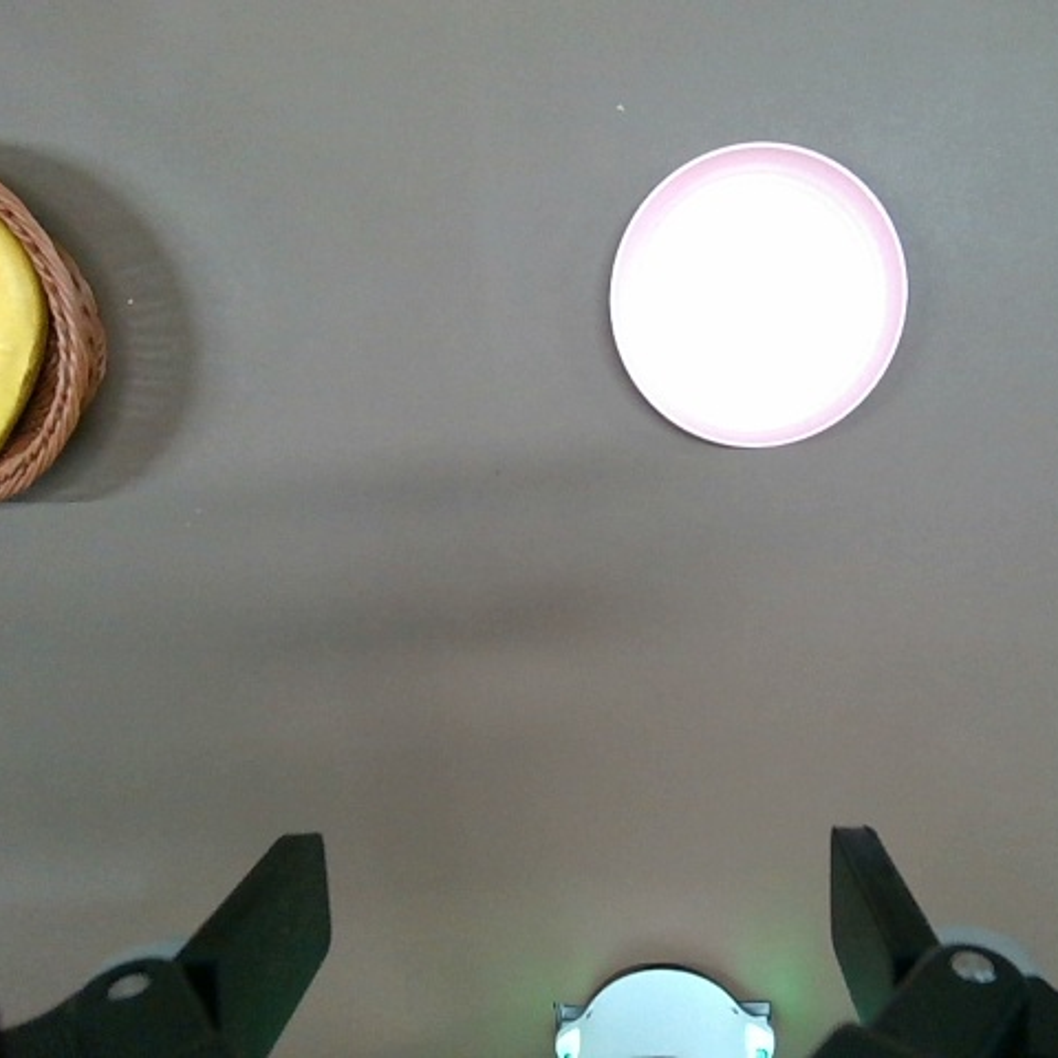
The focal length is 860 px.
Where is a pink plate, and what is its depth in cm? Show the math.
Location: (759, 287)
Edge pixels: (759, 144), (759, 446)
Size in the image = 446 - 144 = 302 px
Physical size ≈ 19.7 cm
Depth = focal length × physical size / size in the image = 860 × 19.7 / 302 = 56.1 cm
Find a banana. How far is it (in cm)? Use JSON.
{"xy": [5, 358], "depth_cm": 55.5}
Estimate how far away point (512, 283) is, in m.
0.594
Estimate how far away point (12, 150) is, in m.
0.589
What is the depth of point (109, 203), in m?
0.594
